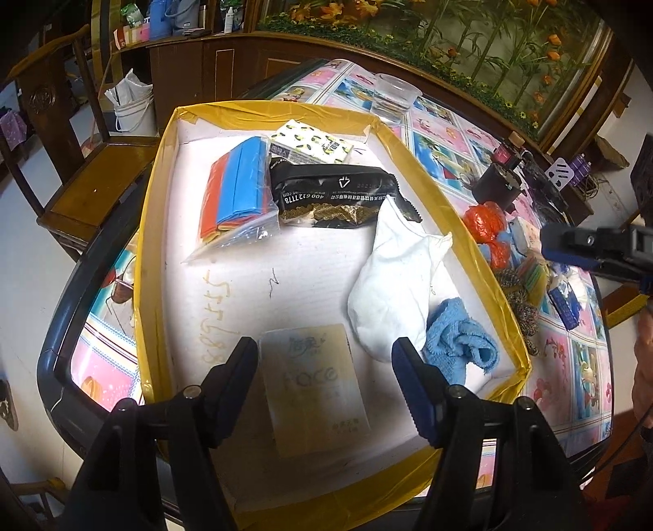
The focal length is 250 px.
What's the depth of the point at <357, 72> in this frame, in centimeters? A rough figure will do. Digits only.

45

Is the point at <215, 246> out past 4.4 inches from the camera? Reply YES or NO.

YES

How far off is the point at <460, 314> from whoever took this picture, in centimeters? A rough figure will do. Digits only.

14

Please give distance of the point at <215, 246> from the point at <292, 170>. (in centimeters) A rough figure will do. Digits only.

8

